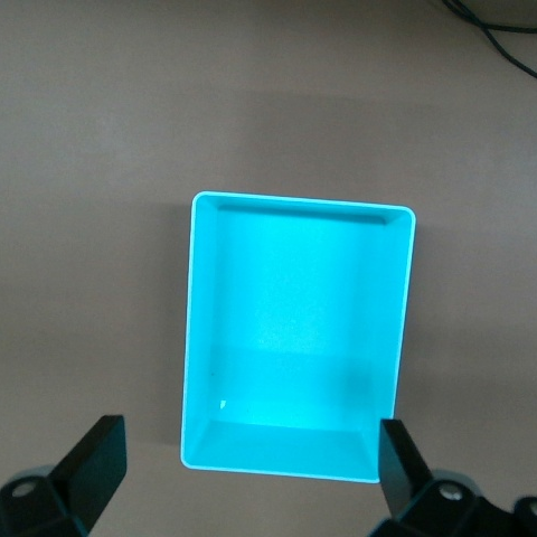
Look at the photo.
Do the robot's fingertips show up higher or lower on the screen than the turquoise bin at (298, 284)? Lower.
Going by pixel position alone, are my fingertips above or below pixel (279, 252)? Below.
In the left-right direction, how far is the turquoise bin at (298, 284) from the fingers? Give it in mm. 33 millimeters right.
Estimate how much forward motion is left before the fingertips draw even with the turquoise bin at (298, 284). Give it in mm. 417 millimeters.
